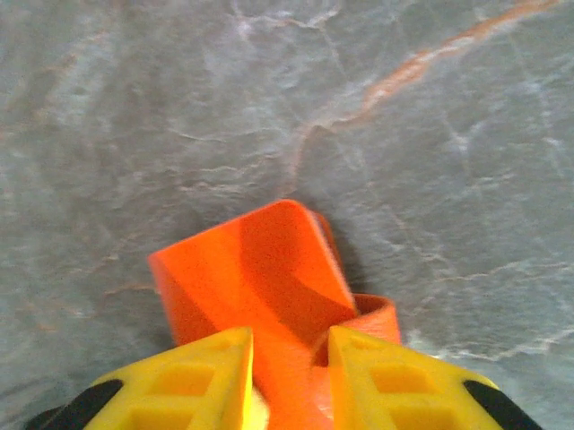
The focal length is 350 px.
* **foreground pick, the point at x=178, y=114 vs the point at x=258, y=331:** point at x=258, y=331
* **the point at x=443, y=367 camera distance (centimetres):** 6.8
* **camera range to the point at x=228, y=388 (centimetres):** 6.4
* **the point at x=116, y=229 camera range (centimetres):** 15.1
* **depth at the point at x=253, y=17 (centimetres):** 11.6
* **depth reading for the point at x=7, y=193 (centimetres):** 17.7
* **line length the point at x=253, y=17 to the point at x=178, y=114 (centimetres):** 4.4
